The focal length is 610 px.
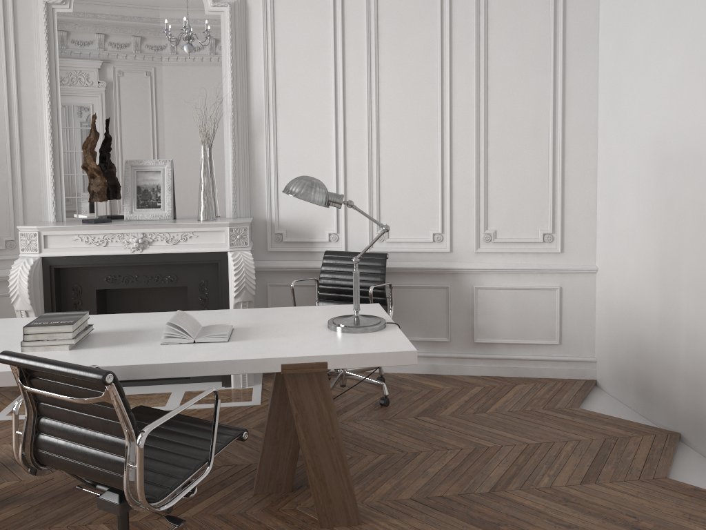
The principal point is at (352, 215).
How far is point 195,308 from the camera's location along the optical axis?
4243 mm

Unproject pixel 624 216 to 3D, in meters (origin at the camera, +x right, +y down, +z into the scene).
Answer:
(1.72, 0.01, 3.85)

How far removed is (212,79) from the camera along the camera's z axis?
441 centimetres

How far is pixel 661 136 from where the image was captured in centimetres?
347

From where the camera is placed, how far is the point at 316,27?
173 inches

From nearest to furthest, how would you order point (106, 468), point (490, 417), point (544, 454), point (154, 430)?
point (106, 468) < point (154, 430) < point (544, 454) < point (490, 417)

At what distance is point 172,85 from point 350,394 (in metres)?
2.50

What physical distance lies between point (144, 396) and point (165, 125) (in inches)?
74.0

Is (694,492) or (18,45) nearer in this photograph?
(694,492)

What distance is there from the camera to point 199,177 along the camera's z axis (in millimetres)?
4443

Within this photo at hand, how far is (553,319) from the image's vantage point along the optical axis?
14.0 ft

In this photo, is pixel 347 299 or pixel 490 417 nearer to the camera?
pixel 490 417

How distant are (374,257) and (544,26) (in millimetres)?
1952

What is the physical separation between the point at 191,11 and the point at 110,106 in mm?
890

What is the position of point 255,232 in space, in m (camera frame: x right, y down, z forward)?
(-0.73, 0.13, 4.55)

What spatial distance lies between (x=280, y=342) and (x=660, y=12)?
2.80 meters

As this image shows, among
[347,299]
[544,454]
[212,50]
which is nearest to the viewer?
[544,454]

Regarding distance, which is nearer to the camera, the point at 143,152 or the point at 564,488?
the point at 564,488

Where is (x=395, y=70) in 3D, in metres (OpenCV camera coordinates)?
(0.30, -1.03, 4.32)

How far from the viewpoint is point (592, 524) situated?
2508 millimetres

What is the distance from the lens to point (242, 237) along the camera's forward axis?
163 inches

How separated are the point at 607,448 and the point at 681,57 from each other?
83.3 inches

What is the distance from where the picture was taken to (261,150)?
450 centimetres
